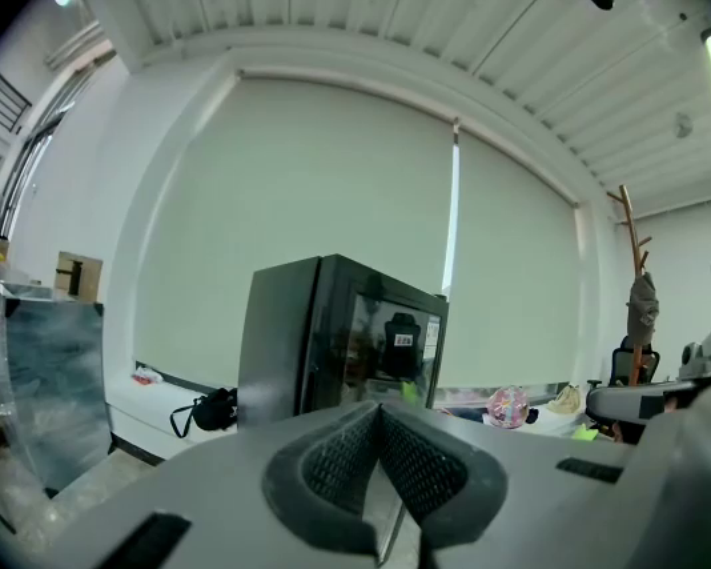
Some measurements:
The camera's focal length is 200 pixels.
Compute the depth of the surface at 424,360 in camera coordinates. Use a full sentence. Relative to the camera, the surface at 424,360 sits at a depth of 0.42 meters.
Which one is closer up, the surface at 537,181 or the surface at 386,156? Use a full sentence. The surface at 537,181 and the surface at 386,156 differ in depth, and the closer of them is the surface at 386,156.
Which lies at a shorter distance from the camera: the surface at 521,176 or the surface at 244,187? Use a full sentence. Of the surface at 521,176 and the surface at 244,187, the one in front from the camera's view is the surface at 244,187.
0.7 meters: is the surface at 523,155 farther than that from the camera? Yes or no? Yes.
